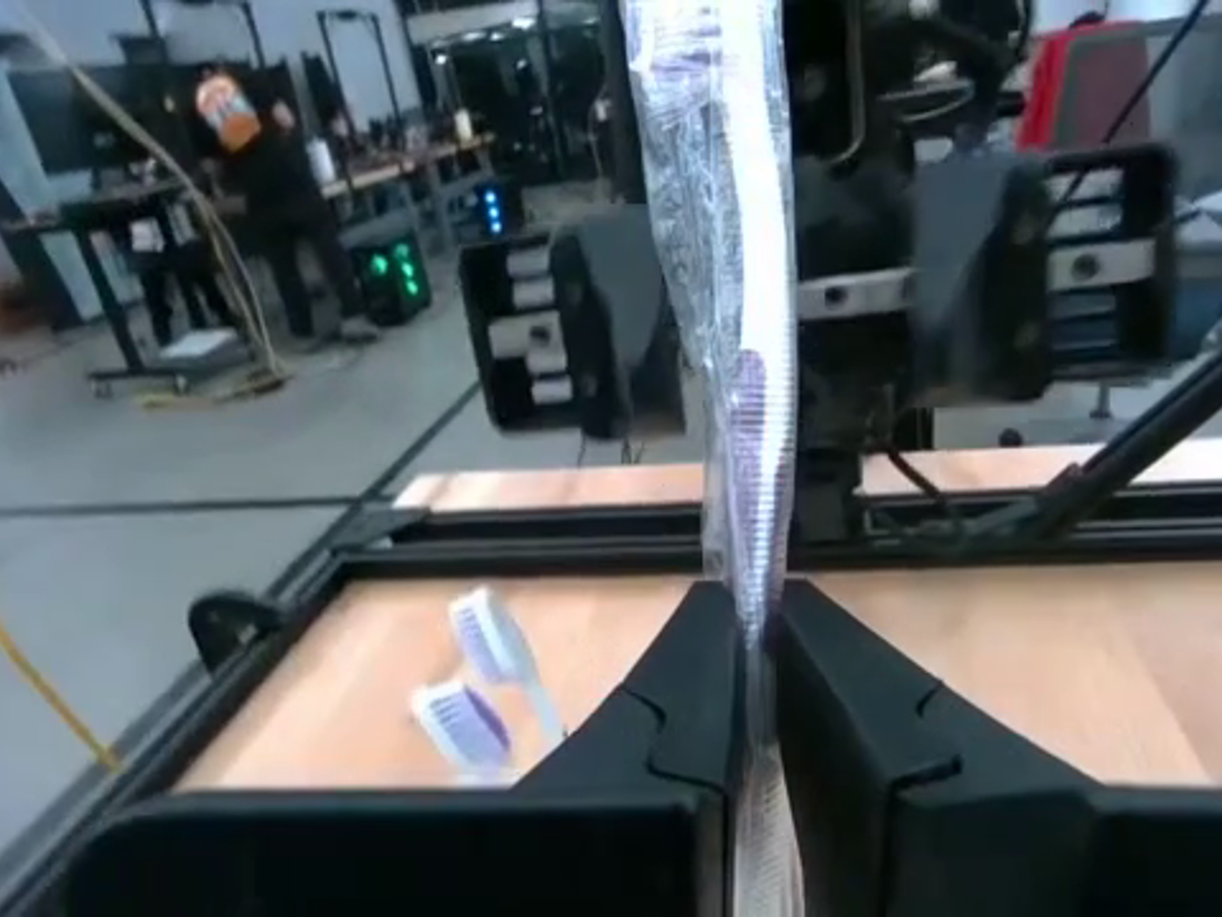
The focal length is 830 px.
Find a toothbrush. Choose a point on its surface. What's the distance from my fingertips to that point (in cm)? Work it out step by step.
Where the fingertips would meet: pixel (744, 610), depth ≈ 11.0 cm
Toothbrush: pixel (454, 714), depth ≈ 21.9 cm
Ahead = object depth - fingertip depth = 21.9 - 11.0 = 10.9 cm
Right of the fingertips ≈ -6.7 cm
Down from the fingertips ≈ 4.7 cm
Total distance = sqrt(ahead^2 + right^2 + down^2) = sqrt(10.9^2 + (-6.7)^2 + 4.7^2) = 13.6 cm
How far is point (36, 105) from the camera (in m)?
3.604
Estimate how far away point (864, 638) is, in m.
0.085
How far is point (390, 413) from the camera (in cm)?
338.4
